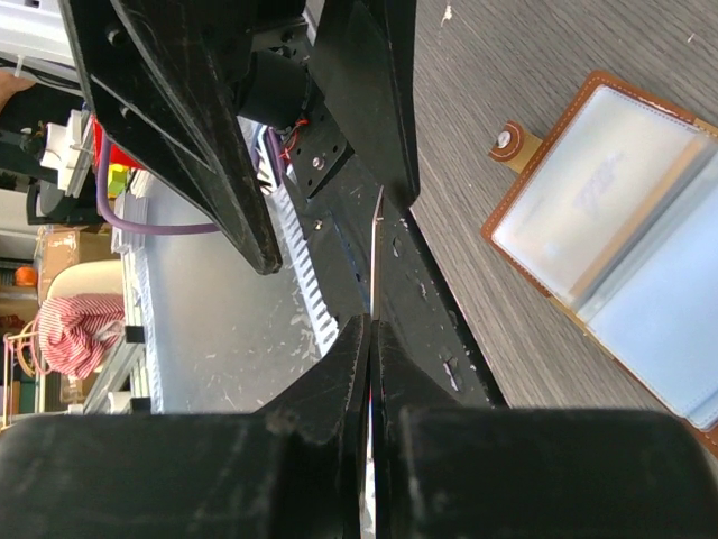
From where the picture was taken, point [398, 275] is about 33.9 centimeters away.
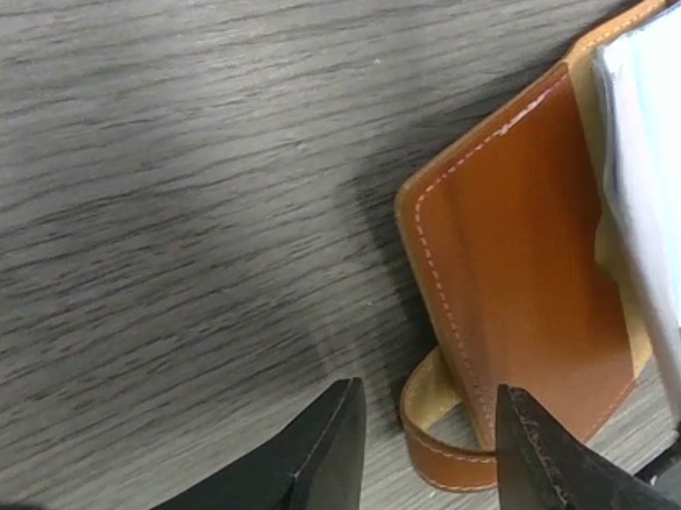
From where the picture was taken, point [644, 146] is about 17.6 centimeters away.
